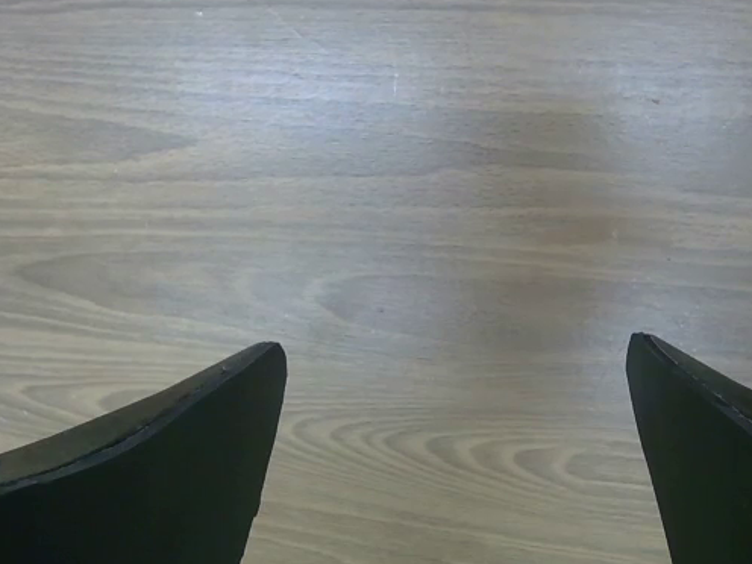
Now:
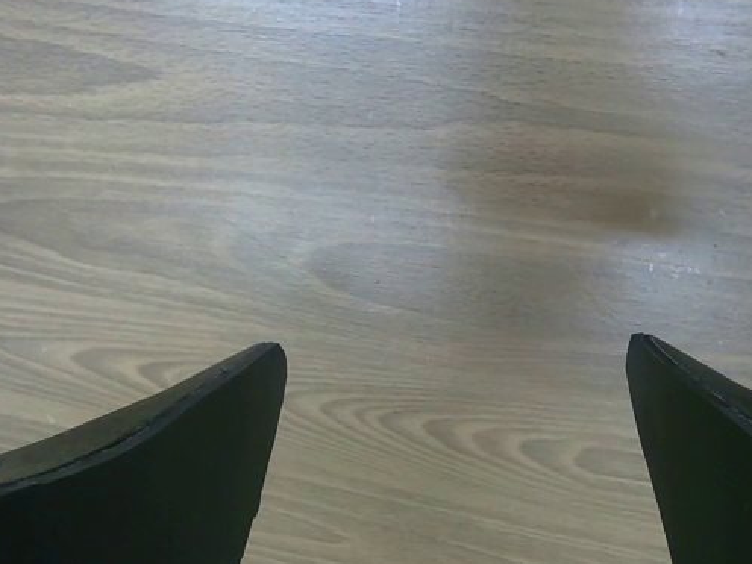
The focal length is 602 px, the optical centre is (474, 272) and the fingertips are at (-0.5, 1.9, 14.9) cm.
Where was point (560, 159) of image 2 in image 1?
[533, 194]
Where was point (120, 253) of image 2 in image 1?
[152, 299]
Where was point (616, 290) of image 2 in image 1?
[588, 304]
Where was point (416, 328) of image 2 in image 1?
[416, 350]
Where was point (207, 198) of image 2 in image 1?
[233, 244]
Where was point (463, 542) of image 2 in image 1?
[466, 561]
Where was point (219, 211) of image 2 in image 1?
[242, 255]
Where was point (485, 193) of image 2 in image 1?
[472, 225]
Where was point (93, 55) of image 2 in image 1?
[139, 128]
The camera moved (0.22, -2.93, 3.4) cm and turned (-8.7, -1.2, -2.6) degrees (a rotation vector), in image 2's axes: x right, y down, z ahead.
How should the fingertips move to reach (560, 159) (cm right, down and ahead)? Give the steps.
Same point in image 1: (533, 194)
Lens distortion: small
Without the rotation = (533, 194) rotated by (8.7, 1.2, 2.6) degrees = (554, 101)
Parallax in y = 101 − 159 = -58 px
Pixels from centre = 101 − 272 = -171 px
Depth = (focal length × move down − pixels from centre × move ahead) ÷ parallax = (602 × (-2.93) − (-171) × 3.4) ÷ (-58) = (-1763.86 − (-581.4)) ÷ (-58) = -1182.46 ÷ (-58) = 20.4 cm
Right of the camera = (x − centre x) × depth ÷ focal length = (560 − 474) × 20.4 ÷ 602 = 2.9 cm
Down from the camera = (y − centre y) × depth ÷ focal length = (159 − 272) × 20.4 ÷ 602 = -3.8 cm
Offset = (right, down, depth) − fingertips = (2.9, -3.8, 20.4) − (-0.5, 1.9, 14.9) = (3.4, -5.7, 5.5) cm
If I closed now, would that point be between the fingertips? no
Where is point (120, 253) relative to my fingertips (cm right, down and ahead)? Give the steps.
Same point in image 1: (152, 299)
Lens distortion: small
Without the rotation = (152, 299) rotated by (8.7, 1.2, 2.6) degrees = (167, 193)
Parallax in y = 193 − 253 = -60 px
Pixels from centre = 193 − 272 = -79 px
Depth = (focal length × move down − pixels from centre × move ahead) ÷ parallax = (602 × (-2.93) − (-79) × 3.4) ÷ (-60) = (-1763.86 − (-268.6)) ÷ (-60) = -1495.26 ÷ (-60) = 24.9 cm
Right of the camera ≈ -14.9 cm
Down from the camera ≈ -0.8 cm
Offset = (right, down, depth) − fingertips = (-14.9, -0.8, 24.9) − (-0.5, 1.9, 14.9) = (-14.4, -2.7, 10.0) cm
If I closed now, would that point be between the fingertips? no
